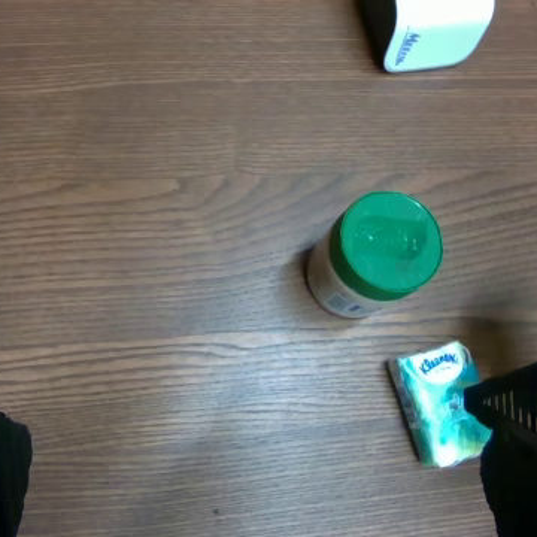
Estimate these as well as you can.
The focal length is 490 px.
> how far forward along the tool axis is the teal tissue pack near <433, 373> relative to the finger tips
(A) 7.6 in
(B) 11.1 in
A
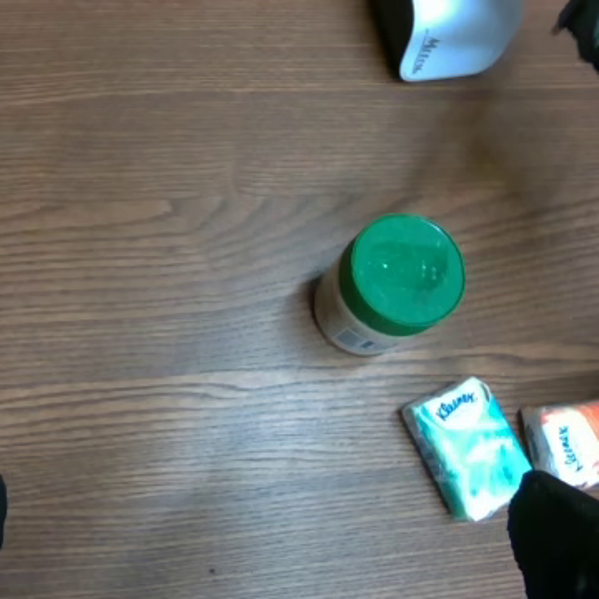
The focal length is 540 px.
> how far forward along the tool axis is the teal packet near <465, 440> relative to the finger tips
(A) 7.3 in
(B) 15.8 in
A
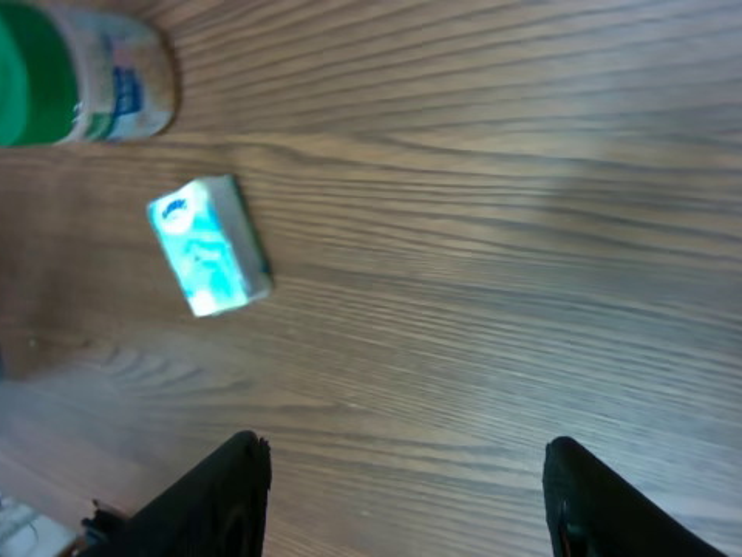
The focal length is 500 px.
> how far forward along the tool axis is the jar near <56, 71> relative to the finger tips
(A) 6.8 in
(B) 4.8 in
A
